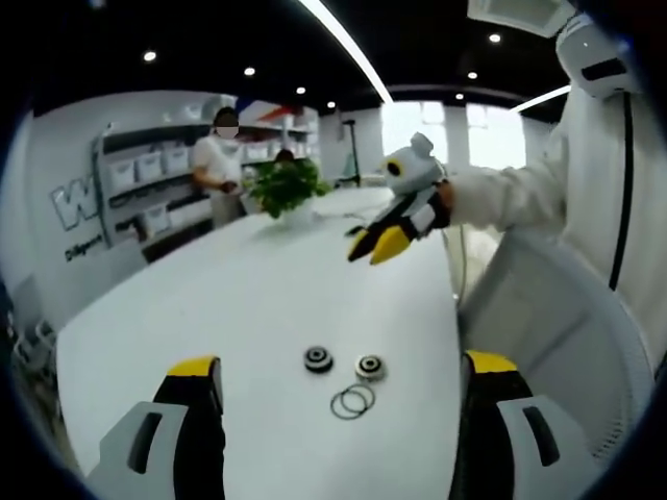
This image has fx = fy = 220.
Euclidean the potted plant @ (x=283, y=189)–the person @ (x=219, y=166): 106.7 cm.
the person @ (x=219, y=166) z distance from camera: 148.6 cm.
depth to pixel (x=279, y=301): 46.5 cm.
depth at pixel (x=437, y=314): 37.3 cm.
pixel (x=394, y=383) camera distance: 25.6 cm.
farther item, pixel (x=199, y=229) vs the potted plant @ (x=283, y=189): Pixel (x=199, y=229).
